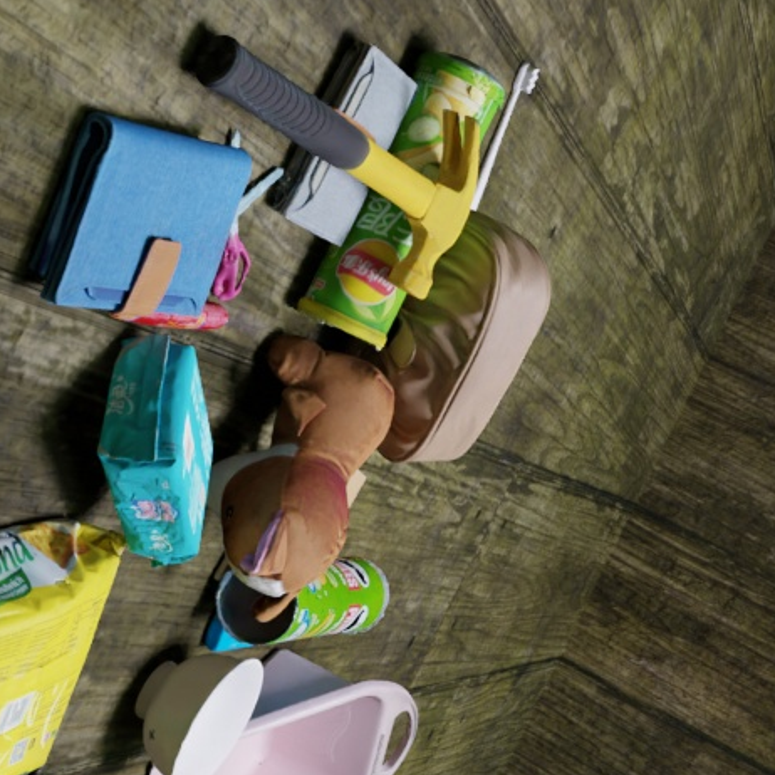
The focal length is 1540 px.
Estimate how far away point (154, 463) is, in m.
0.928
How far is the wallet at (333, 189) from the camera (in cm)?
106.0
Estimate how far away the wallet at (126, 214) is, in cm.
85.3
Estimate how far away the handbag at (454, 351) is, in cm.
120.6
